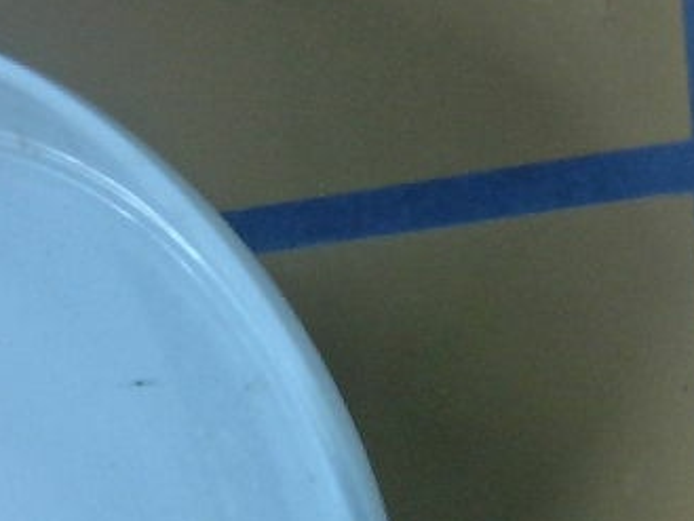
How far does the spot at pixel 325,399 sit from the spot at pixel 646,186, in centimetres?
approx. 8.7 cm
Please estimate how far the spot at pixel 89,450 lies from the spot at pixel 140,264. Use centimetres.
approx. 3.8 cm
Give the depth of the spot at pixel 498,462 relative to the camera. Use centimetres.
approx. 20.8 cm
Is the spot at pixel 325,399 farther from the camera than the spot at pixel 646,186? (Y/N)
N
What distance separates the spot at pixel 89,450 from the camera, in centimetres?
approx. 17.7 cm
